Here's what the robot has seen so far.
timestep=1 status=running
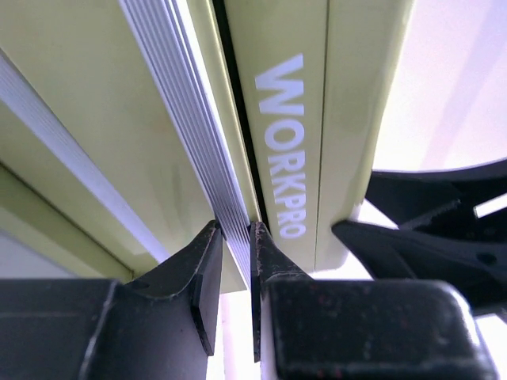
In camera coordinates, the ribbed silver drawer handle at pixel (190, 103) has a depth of 103 millimetres.
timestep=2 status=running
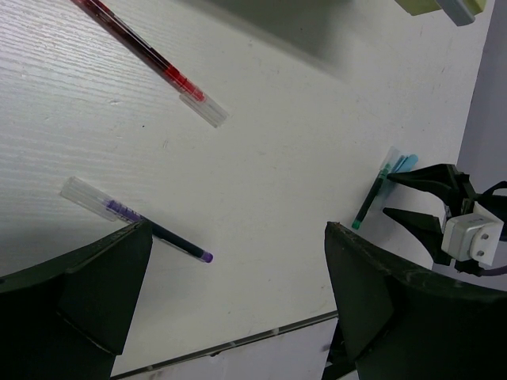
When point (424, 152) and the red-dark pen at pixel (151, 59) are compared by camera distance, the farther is point (424, 152).
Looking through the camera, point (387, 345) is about 81 millimetres away.
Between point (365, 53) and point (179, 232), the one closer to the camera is point (179, 232).
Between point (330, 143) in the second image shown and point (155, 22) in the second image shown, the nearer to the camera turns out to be point (155, 22) in the second image shown.
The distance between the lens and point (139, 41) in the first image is 88 millimetres.
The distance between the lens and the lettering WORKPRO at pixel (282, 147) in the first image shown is 138 millimetres.
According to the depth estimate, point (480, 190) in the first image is 207 millimetres from the camera.
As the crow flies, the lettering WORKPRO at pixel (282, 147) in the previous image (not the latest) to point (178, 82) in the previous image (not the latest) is 57 millimetres.
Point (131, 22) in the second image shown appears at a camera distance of 219 millimetres.
